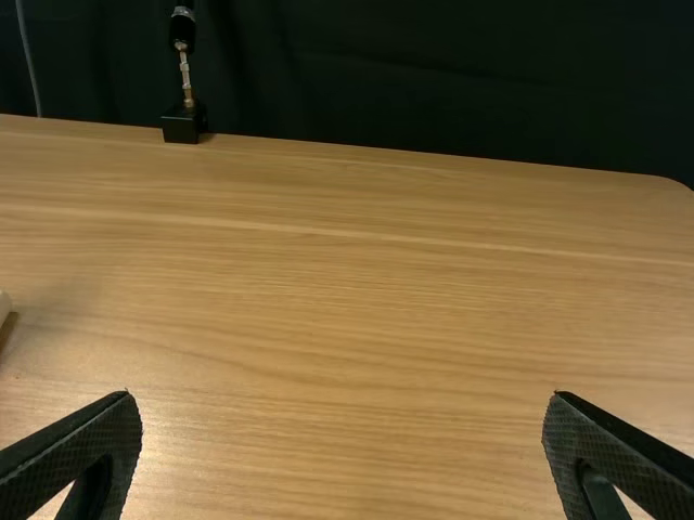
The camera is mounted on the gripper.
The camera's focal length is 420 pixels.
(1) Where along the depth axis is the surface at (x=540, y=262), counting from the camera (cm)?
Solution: Around 40.3 cm
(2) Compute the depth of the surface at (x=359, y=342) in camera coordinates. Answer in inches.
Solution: Around 11.9 in
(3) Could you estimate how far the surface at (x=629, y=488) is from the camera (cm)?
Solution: Around 6.7 cm
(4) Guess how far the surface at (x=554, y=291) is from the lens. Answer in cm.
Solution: Around 36.8 cm
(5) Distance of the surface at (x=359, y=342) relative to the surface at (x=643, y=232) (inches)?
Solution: Around 14.8 in
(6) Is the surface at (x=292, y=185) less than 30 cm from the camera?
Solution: No
